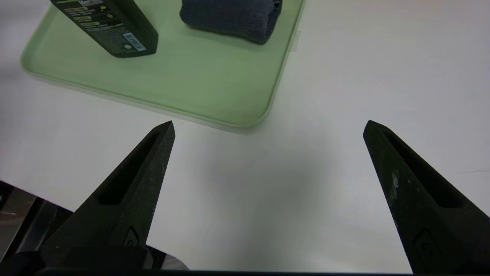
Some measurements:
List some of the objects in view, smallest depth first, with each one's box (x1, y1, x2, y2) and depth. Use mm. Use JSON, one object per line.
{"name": "dark blue towel", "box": [180, 0, 282, 44], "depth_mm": 266}
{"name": "dark green bottle", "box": [51, 0, 158, 58], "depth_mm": 276}
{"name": "green plastic tray", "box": [21, 0, 304, 127], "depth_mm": 293}

